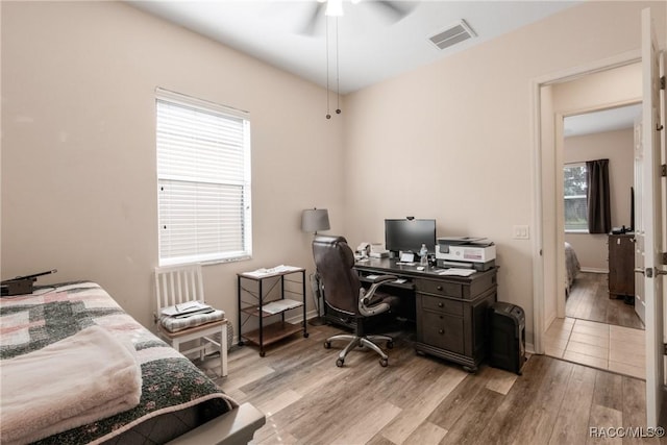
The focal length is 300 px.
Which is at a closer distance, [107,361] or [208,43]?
[107,361]

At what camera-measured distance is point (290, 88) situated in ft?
11.4

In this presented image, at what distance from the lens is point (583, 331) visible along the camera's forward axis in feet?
10.2

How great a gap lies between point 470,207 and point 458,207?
0.41ft

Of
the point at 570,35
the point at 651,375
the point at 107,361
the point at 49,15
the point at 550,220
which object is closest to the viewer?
the point at 107,361

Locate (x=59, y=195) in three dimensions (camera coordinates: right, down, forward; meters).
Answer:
(-1.84, -0.18, 2.04)

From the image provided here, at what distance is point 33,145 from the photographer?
6.39 feet

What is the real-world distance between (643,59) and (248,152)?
2.94 meters

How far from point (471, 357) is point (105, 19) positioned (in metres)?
3.75

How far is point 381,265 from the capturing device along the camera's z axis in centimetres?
305

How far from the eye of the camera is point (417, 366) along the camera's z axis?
2.51 metres

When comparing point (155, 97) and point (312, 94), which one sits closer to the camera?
point (155, 97)

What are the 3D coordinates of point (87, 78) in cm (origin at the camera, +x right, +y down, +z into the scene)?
(-174, -102, 215)

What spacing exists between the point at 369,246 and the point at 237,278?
4.92ft

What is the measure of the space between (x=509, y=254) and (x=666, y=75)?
5.22 ft

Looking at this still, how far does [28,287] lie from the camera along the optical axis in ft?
5.71

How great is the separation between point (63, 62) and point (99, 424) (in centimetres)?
245

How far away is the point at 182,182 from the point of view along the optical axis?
2678 mm

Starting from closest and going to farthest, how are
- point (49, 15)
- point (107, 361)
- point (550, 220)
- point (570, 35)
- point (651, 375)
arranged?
point (107, 361)
point (651, 375)
point (49, 15)
point (570, 35)
point (550, 220)

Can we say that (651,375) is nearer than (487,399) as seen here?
Yes

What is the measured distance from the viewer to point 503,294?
2.85 m

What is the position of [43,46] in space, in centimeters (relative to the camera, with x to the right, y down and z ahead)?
(-190, -116, 199)

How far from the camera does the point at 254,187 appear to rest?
312cm
